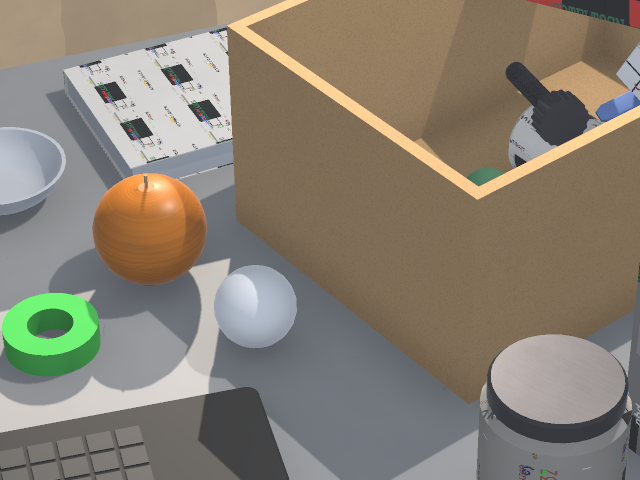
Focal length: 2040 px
Measured point to point, the spot at pixel (259,468) and the bolt at (549,109) are 35cm apart.
The real-world distance between the spot at pixel (366,161) and the ball at (255,306) is approximately 12cm.
The ball at (255,306) has a depth from the camera of 136cm.
Of the bolt at (549,109) and the jar at (554,412), the one nearer the lens is the jar.
A string stretched from the spot at pixel (634,389) to the spot at pixel (559,274) would measure 10cm.
The spot at pixel (259,468) has a depth from the camera of 129cm.
From where the picture was taken, the spot at pixel (445,251) is about 130cm away.
Measured from the camera, the spot at pixel (559,274) is 135cm away.
